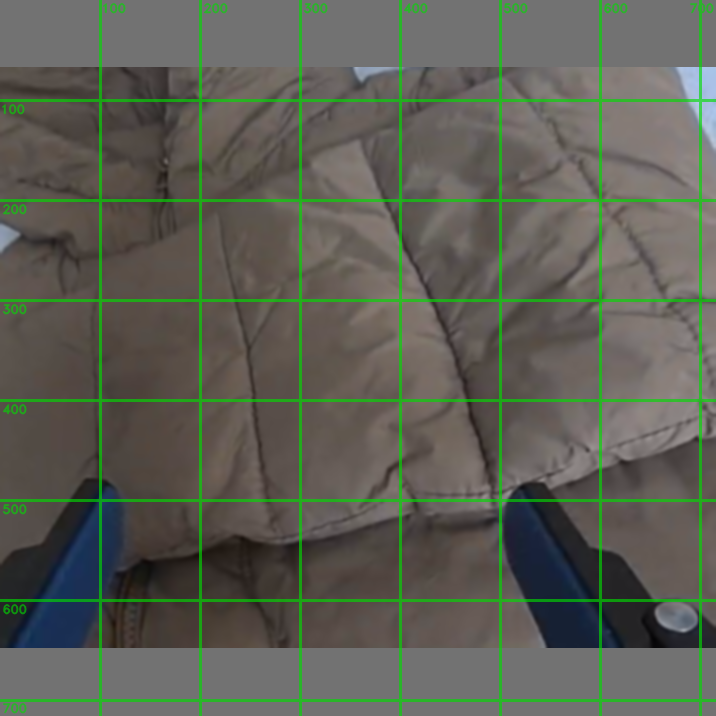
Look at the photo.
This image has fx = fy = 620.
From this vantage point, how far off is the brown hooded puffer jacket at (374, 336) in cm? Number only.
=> 21.7
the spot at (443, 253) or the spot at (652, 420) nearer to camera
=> spot at (652, 420)
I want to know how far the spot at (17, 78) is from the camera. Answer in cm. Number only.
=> 38.0
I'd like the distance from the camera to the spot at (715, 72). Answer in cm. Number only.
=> 29.5
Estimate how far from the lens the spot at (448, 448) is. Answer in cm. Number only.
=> 19.1
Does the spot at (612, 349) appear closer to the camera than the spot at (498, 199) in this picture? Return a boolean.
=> true
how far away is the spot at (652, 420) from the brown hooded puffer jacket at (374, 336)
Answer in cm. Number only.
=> 9.9
